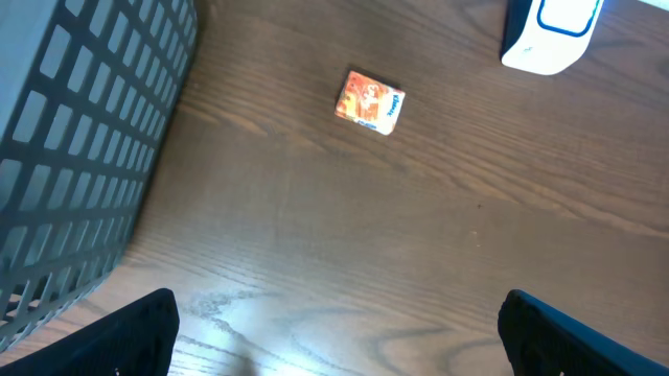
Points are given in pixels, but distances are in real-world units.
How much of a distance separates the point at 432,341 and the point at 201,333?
0.286 m

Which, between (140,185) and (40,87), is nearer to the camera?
(40,87)

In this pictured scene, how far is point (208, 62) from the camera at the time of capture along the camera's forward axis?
0.424m

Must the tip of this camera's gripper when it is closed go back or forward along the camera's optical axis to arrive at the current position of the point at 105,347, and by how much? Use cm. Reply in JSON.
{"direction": "back", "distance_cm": 2.7}

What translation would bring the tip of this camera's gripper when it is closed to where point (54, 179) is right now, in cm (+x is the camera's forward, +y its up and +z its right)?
(10.7, 3.9, -16.9)

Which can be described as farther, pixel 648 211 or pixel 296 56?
pixel 648 211

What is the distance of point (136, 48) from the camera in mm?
255

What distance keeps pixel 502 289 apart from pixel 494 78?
0.290 metres

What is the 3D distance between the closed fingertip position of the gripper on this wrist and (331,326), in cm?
35.2

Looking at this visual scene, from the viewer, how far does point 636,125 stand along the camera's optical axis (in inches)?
19.52

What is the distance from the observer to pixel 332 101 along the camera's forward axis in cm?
44.0

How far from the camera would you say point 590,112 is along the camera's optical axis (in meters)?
0.488

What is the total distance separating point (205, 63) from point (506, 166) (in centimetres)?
41.9

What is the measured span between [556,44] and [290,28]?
1.109 ft

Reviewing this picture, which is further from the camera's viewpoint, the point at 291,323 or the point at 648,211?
the point at 648,211

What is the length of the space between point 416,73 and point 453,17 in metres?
0.101

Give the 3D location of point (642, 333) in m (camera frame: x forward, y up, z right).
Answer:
(0.471, -0.203, 0.428)

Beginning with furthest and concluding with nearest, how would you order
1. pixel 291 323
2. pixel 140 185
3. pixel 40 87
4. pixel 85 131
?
pixel 291 323 > pixel 140 185 > pixel 85 131 > pixel 40 87

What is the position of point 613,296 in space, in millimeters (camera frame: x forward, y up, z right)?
(470, -151, 387)

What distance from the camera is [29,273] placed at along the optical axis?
207mm

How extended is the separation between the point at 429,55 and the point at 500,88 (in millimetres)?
111

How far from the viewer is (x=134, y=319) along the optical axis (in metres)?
0.078

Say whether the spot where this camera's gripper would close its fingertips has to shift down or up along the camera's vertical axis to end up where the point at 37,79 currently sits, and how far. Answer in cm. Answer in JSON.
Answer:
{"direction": "up", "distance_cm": 8.8}

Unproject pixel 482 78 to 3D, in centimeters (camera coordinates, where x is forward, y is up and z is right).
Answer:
(47.0, 15.3, 20.2)

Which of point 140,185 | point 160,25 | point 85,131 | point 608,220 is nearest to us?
point 85,131

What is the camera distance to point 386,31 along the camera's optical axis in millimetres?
457

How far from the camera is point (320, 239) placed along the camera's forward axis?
0.425 m
